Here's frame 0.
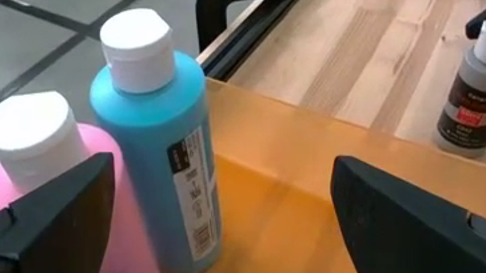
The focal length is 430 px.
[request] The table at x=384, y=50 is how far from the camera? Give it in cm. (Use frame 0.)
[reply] 40.3 cm
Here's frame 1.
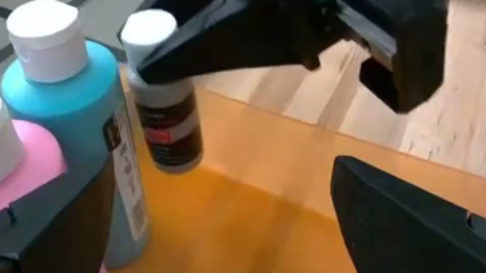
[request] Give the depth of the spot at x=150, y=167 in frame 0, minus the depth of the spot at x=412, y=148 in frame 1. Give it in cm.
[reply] -15.3 cm
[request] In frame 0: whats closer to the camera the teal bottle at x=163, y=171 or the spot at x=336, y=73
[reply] the teal bottle at x=163, y=171
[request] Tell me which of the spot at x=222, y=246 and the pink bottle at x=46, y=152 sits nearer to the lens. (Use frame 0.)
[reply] the pink bottle at x=46, y=152
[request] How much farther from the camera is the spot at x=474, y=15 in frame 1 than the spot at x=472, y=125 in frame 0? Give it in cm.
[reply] 15.7 cm
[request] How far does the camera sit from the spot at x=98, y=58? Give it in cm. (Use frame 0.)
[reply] 181.8 cm
